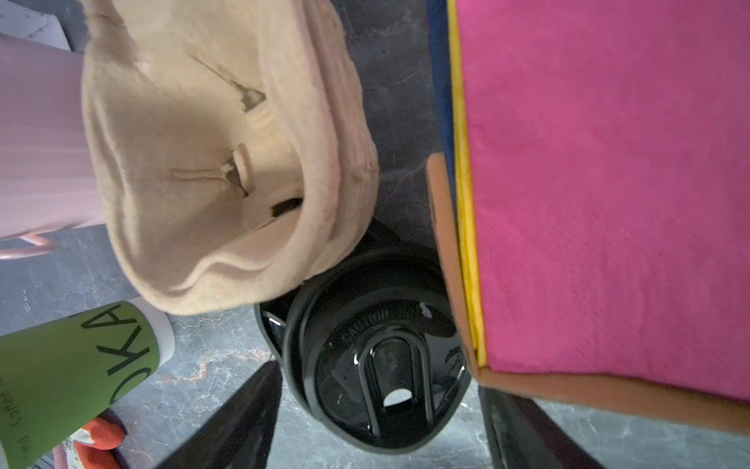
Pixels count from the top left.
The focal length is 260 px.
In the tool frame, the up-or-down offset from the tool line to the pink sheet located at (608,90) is 3.4 in up.
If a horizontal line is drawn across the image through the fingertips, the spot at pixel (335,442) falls below it.
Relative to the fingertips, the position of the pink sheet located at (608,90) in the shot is higher.
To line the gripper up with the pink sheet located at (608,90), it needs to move 2.0 in right.
